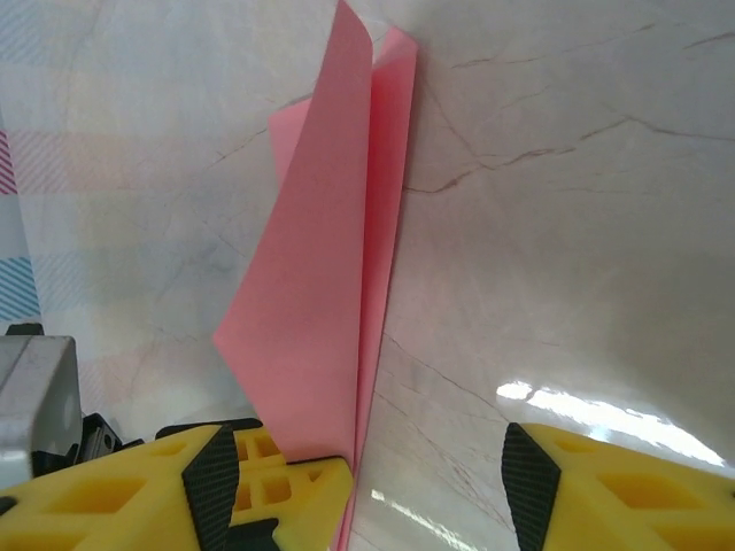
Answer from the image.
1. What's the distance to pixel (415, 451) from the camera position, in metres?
0.157 m.
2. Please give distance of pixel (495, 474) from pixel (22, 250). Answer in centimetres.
roughly 73.5 cm
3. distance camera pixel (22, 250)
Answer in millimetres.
The camera is 639 mm from pixel (22, 250).
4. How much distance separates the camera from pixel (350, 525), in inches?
The depth is 7.5 in.
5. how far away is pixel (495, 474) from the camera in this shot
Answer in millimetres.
135 mm or so.
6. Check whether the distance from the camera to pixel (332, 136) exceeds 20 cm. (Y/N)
N
